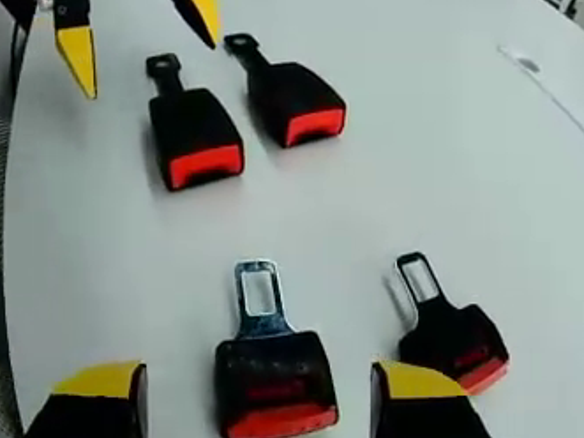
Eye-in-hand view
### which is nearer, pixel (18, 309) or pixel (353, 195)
pixel (18, 309)

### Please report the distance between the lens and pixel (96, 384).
~8.3 cm

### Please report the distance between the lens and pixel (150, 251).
~20.0 cm

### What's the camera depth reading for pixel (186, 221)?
~21.6 cm

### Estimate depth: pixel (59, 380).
~14.7 cm

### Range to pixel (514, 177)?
~29.8 cm

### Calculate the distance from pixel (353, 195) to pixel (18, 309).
~21.9 cm

